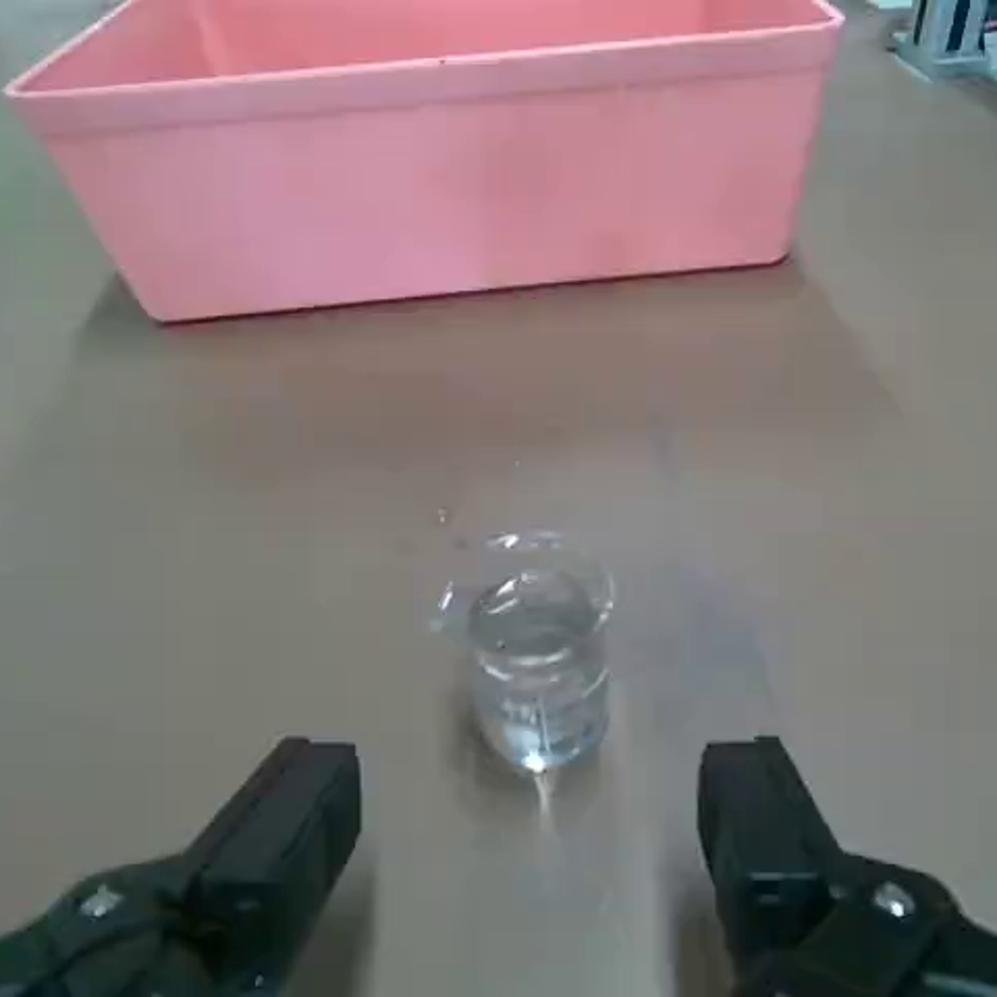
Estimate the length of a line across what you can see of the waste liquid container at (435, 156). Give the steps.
Physical span ≈ 30.1 cm
Edges: (55, 160), (806, 160)
Span in pixels = 806 - 55 = 751 px
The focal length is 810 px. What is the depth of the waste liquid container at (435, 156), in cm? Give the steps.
Distance from the camera = focal length * physical span / span in pixels = 810 * 30.1 / 751 = 32.5 cm
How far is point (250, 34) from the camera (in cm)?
48.3
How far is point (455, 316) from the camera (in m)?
0.359
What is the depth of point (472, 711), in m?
0.214
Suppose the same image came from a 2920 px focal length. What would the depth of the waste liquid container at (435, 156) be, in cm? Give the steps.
Distance from the camera = focal length * physical span / span in pixels = 2920 * 30.1 / 751 = 117.0 cm
